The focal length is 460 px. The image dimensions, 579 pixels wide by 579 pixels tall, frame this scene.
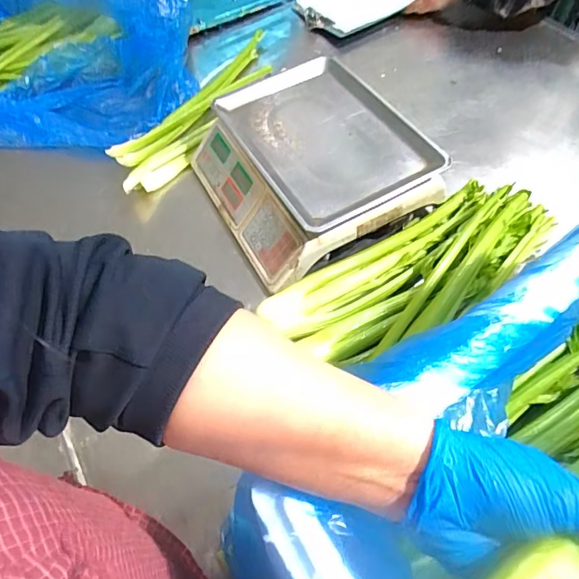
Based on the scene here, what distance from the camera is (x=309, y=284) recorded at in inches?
25.31

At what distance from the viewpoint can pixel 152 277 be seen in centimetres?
26.0

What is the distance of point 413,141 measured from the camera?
700mm

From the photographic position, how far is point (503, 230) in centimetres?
63.4

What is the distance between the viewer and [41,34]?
1.003 m

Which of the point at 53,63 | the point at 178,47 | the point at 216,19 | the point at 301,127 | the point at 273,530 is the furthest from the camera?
the point at 216,19

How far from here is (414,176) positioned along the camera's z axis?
655 mm

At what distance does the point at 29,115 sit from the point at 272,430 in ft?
3.019

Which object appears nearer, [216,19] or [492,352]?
[492,352]

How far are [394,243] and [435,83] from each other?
46.0 cm

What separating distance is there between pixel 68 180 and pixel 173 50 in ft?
1.067

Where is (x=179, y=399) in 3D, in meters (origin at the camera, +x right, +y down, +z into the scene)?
(-0.058, 0.058, 0.241)

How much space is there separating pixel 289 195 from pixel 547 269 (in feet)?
1.275

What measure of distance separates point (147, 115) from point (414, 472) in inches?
33.88

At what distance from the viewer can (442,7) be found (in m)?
1.005

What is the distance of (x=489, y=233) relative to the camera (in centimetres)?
62.2

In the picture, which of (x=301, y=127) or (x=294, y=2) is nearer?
(x=301, y=127)

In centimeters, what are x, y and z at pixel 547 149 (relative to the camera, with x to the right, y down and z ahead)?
(47.0, -25.5, 84.0)

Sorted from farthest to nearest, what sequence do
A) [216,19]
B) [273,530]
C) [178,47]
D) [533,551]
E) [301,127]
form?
1. [216,19]
2. [178,47]
3. [301,127]
4. [273,530]
5. [533,551]

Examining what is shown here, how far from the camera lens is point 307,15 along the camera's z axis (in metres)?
1.024

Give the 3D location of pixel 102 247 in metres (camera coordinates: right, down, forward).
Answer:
(-0.104, -0.024, 0.257)

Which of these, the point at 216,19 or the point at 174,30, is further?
the point at 216,19

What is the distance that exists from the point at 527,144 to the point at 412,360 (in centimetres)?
70.2
